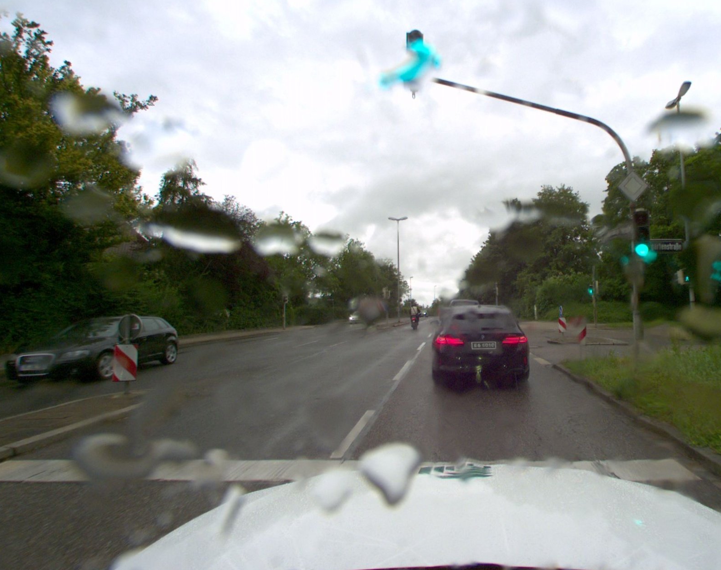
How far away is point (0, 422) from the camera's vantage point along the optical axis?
6825mm

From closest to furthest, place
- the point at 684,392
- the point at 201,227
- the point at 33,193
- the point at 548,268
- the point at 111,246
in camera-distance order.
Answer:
the point at 684,392
the point at 33,193
the point at 111,246
the point at 201,227
the point at 548,268

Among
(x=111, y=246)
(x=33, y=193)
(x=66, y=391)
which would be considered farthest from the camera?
(x=111, y=246)

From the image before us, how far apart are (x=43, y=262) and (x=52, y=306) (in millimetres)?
1609

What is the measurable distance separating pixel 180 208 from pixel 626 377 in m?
27.3

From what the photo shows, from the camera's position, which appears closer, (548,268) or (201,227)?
(201,227)

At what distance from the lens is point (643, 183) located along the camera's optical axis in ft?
23.0

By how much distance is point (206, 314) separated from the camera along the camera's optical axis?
27.5m

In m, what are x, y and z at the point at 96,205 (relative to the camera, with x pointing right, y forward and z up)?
(-9.87, 19.71, 3.02)

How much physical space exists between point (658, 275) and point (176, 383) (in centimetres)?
3807

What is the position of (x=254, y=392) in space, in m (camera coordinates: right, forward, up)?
(-1.79, 8.39, -1.91)

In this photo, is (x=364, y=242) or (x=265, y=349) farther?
(x=364, y=242)

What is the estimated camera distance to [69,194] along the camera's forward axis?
17547mm

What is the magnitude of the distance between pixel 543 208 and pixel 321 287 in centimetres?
3148

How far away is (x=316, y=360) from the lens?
12.9 m

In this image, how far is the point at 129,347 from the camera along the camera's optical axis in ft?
26.7

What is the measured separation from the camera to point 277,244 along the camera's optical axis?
62.9m

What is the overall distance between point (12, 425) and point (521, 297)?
48.3m

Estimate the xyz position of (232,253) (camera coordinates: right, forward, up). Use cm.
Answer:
(-824, 3251, 206)

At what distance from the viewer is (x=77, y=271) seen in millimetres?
21276

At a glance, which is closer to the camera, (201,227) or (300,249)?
(201,227)

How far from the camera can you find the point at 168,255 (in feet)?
89.6

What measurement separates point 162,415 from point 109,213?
14026 mm
